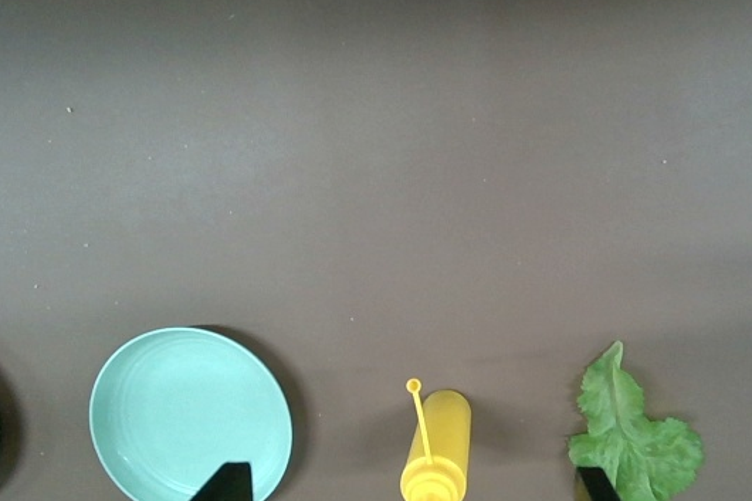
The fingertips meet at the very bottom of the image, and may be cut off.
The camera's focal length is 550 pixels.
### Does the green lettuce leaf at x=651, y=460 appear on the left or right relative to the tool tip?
right

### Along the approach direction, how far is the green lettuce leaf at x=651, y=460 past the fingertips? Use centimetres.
~33.4 cm

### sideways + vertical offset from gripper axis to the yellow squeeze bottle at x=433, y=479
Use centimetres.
left: 0.2 cm and down: 10.4 cm

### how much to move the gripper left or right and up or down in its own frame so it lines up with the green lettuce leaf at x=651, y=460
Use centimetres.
right: 20.0 cm and down: 15.1 cm

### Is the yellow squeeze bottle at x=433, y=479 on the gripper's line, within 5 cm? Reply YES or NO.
NO

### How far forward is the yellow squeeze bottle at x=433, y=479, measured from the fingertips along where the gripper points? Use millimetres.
~208 mm

